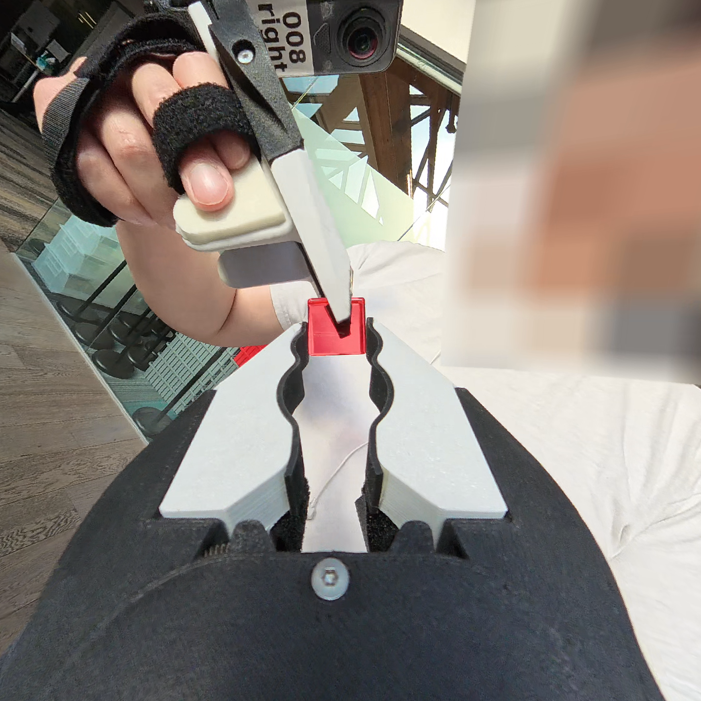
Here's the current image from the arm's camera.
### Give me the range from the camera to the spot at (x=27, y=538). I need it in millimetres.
roughly 1003 mm

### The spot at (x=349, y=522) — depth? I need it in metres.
roughly 0.273 m

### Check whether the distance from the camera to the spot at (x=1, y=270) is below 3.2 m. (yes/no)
yes

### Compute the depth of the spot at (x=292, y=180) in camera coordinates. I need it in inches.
roughly 4.7 in

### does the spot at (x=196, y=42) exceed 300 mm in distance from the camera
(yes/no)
no

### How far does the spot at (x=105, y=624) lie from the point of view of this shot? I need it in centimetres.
roughly 4.4 cm

